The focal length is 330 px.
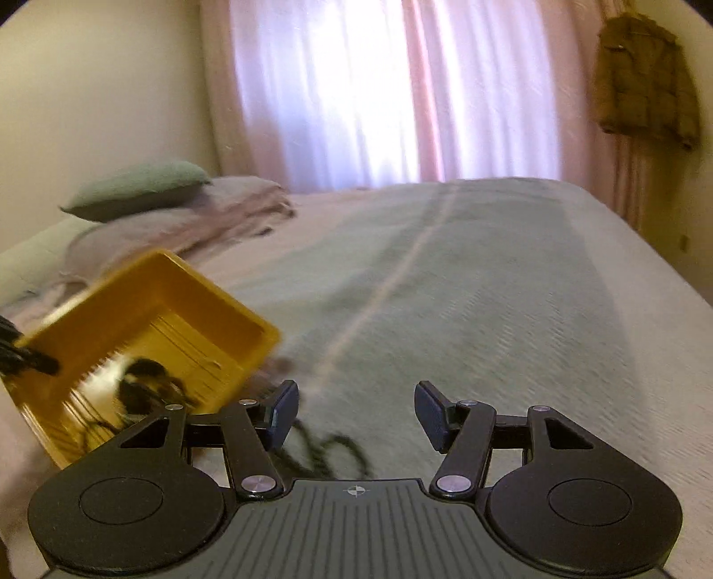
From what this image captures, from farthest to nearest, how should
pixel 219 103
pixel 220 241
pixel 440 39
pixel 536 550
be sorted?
pixel 219 103
pixel 440 39
pixel 220 241
pixel 536 550

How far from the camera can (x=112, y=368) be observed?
0.308 m

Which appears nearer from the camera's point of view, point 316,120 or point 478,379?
point 478,379

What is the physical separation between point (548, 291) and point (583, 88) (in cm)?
162.8

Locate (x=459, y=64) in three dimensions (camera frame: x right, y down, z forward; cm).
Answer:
(54.4, -126.5, 134.0)

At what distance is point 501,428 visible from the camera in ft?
0.269

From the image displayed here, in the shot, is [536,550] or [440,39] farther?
[440,39]

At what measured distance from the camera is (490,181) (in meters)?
1.095

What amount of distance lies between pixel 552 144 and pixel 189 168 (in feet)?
5.538

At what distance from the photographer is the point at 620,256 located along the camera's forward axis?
467mm

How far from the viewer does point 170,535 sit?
1.53 inches

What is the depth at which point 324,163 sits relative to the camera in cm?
194.0

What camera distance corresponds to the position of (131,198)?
2.243 ft

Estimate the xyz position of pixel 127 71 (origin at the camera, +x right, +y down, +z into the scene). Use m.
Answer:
(-1.423, -1.481, 1.324)

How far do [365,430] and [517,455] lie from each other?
5.42 inches

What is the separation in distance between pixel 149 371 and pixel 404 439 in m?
0.269

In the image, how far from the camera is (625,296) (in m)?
0.354

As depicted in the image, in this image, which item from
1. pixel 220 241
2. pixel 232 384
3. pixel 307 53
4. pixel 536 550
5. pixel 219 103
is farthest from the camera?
pixel 219 103

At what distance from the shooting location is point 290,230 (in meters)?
0.941

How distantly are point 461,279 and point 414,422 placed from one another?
278 millimetres

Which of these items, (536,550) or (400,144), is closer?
(536,550)

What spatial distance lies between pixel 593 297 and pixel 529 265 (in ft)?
0.465

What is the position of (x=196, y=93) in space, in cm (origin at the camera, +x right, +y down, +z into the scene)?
(-115.3, -156.8, 187.9)
